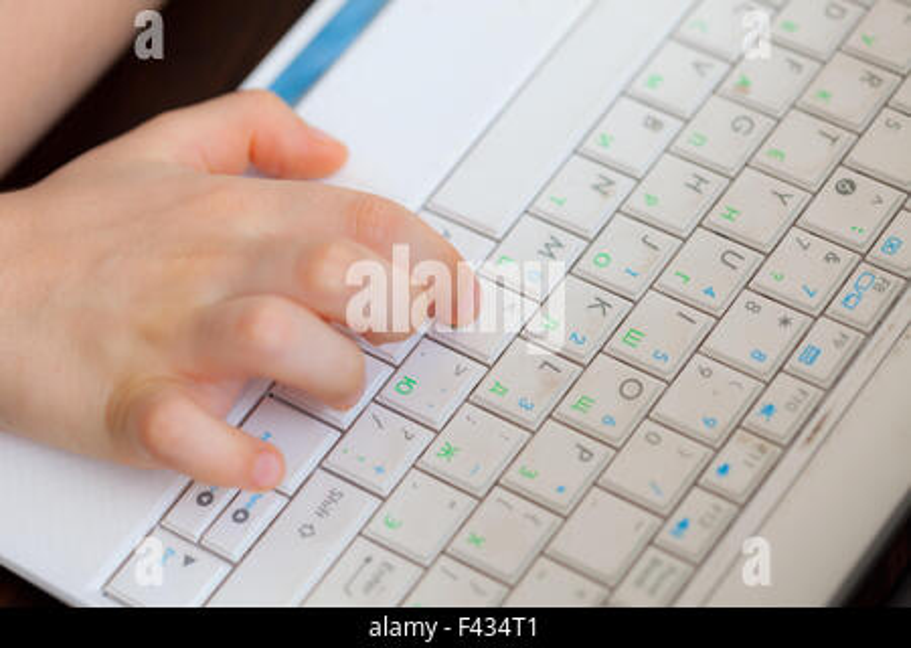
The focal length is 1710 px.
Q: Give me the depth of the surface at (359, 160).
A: Close to 38.1cm.
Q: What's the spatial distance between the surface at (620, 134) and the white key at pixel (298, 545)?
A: 11.5cm or so.
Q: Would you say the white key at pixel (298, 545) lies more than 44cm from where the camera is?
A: Nope
